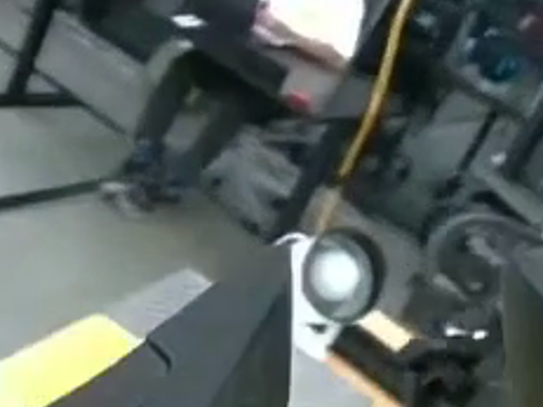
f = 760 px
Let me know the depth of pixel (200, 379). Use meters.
0.07 metres
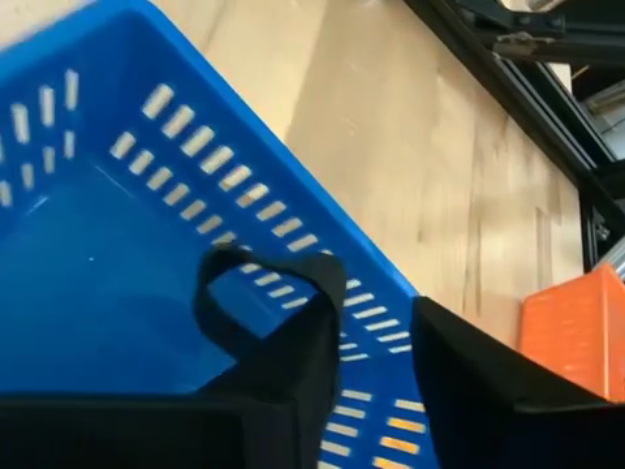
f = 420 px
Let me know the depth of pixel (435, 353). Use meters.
0.08 metres
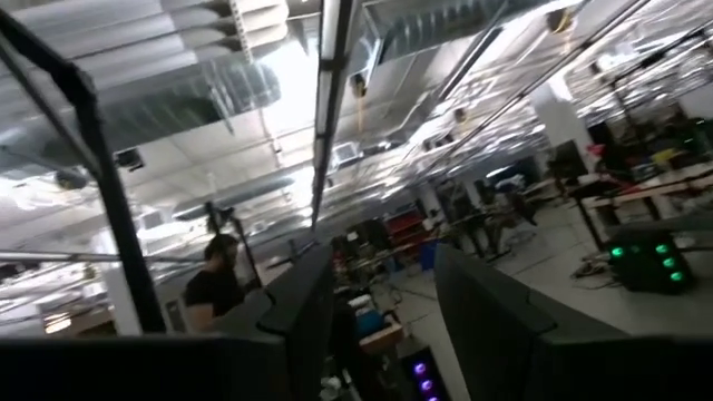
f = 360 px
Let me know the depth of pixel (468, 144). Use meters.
5.90 metres
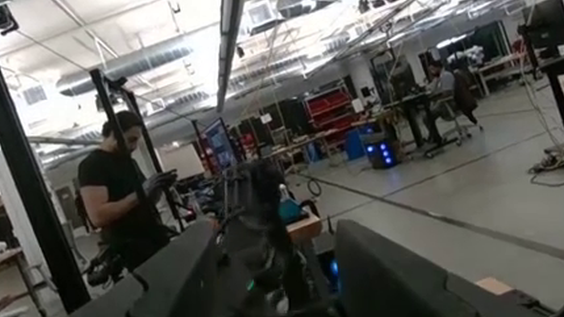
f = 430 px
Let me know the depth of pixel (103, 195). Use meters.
1.94 metres
